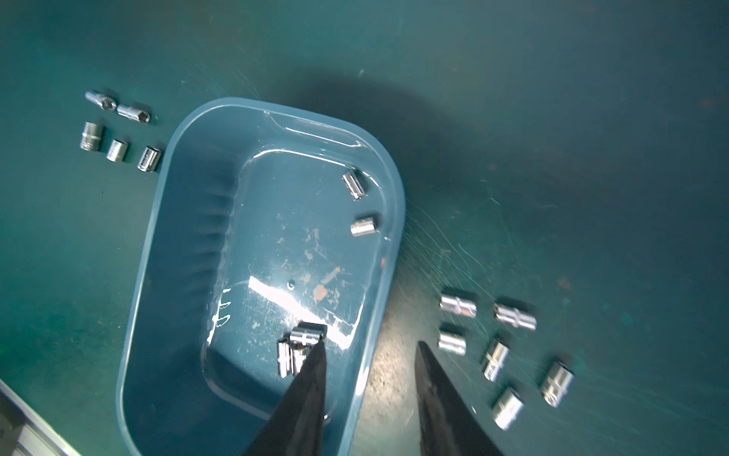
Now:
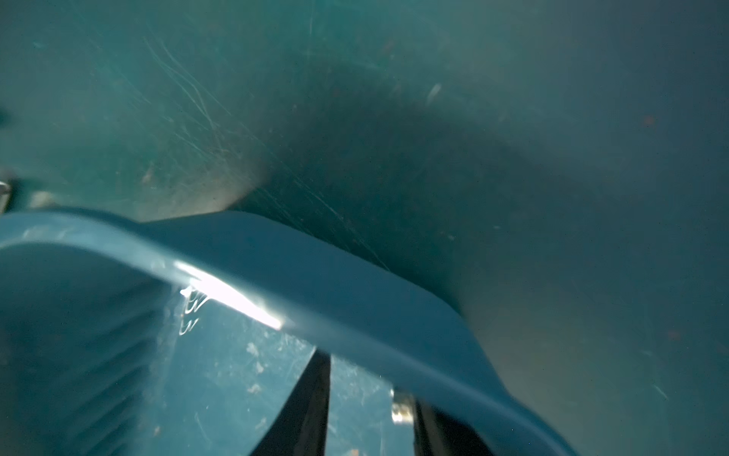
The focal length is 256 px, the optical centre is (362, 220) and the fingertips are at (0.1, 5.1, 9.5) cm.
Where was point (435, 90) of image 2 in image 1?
[361, 71]
